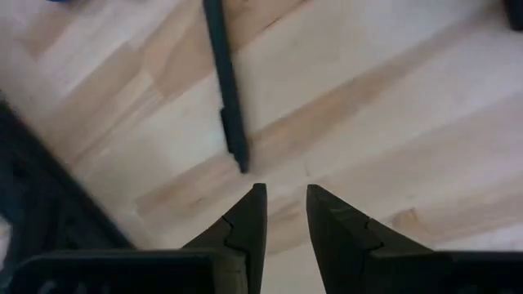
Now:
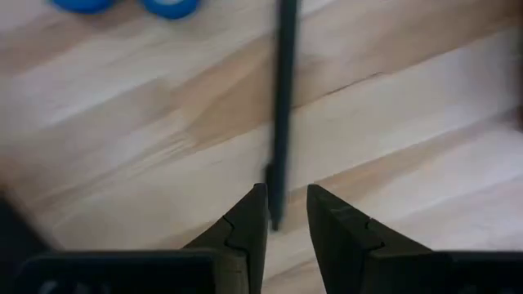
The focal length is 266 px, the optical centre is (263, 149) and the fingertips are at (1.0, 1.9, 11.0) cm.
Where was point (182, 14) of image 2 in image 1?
out of view
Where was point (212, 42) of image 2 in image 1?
[153, 2]
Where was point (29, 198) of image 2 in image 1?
[66, 156]
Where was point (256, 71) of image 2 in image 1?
[195, 21]
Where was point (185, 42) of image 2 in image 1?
[134, 7]
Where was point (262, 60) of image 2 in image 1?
[197, 10]
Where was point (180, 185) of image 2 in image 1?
[161, 135]
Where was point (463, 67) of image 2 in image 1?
out of view
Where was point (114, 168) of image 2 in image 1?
[112, 126]
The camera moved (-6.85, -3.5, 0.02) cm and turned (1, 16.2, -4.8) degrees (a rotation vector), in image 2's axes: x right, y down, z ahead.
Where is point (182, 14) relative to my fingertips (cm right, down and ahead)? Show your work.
In image 1: out of view, so can't triangulate
Estimated depth ≈ 11.4 cm
Right of the camera = (x - centre x) * depth / focal length = (182 - 263) * 11.4 / 266 = -3.5 cm
Down from the camera = (y - centre y) * depth / focal length = (14 - 149) * 11.4 / 266 = -5.8 cm
Offset = (right, down, depth) - fingertips = (-3.5, -5.8, 11.4) - (1.0, 1.9, 11.0) = (-4.5, -7.7, 0.4) cm
If I closed now, would that point be between the fingertips? no
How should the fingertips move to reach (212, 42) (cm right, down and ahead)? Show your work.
In image 1: (153, 2)
Lens distortion: small
Corrected for the turn = (153, 2) rotated by (-1, -16.2, 4.8) degrees = (68, -30)
Shift in x = 68 - 212 = -144 px
Pixels from centre = 68 - 263 = -195 px
Depth = (focal length * move right - pixels from centre * move ahead) / shift = (266 * (-6.85) - (-195) * 0.02) / (-144) = (-1822.1 - (-3.9)) / (-144) = -1818.2 / (-144) = 12.6 cm
Right of the camera = (x - centre x) * depth / focal length = (212 - 263) * 12.6 / 266 = -2.4 cm
Down from the camera = (y - centre y) * depth / focal length = (42 - 149) * 12.6 / 266 = -5.1 cm
Offset = (right, down, depth) - fingertips = (-2.4, -5.1, 12.6) - (1.0, 1.9, 11.0) = (-3.4, -7.0, 1.6) cm
If I closed now, would that point be between the fingertips? no
